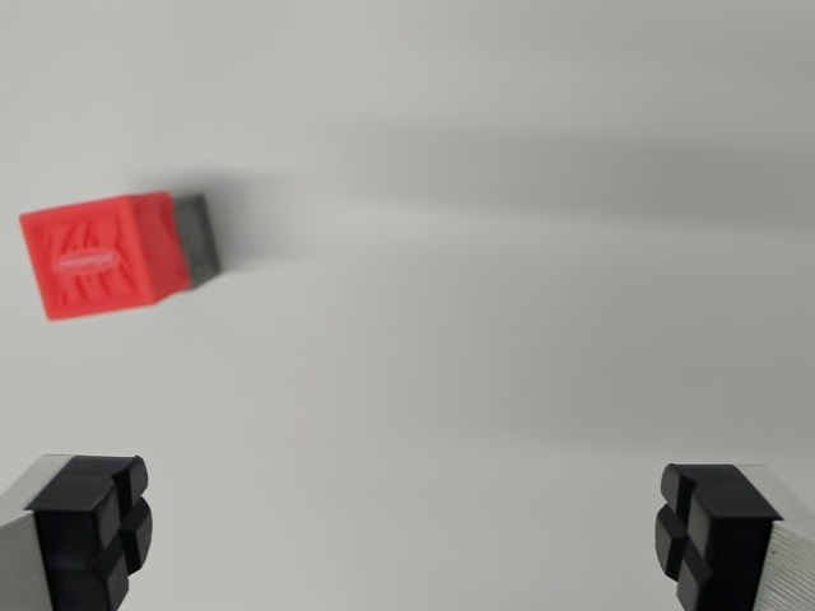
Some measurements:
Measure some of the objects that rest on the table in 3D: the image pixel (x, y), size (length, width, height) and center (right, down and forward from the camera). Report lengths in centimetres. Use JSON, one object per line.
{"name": "red and gray block", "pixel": [126, 251], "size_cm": [5.6, 5.3, 10.6], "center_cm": [-15.1, -3.3, 36.6]}

